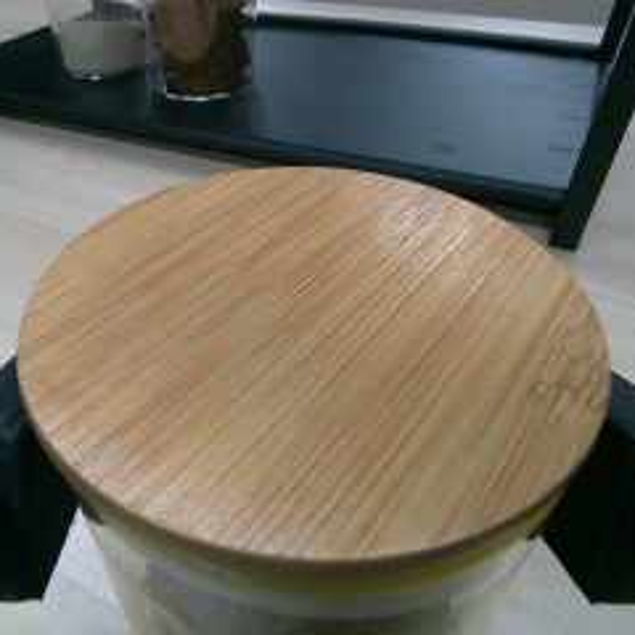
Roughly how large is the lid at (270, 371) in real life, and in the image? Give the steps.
Real span ≈ 5.6 cm
Edges: (22, 371), (607, 371)
Span in the image = 607 − 22 = 585 px
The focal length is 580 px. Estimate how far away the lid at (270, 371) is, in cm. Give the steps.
Distance from the camera = focal length × real span / span in the image = 580 × 5.6 / 585 = 5.6 cm
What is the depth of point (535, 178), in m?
0.239
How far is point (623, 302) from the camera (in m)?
0.197
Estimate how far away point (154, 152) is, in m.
0.299
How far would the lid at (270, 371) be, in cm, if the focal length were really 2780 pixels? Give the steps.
Distance from the camera = focal length × real span / span in the image = 2780 × 5.6 / 585 = 26.6 cm
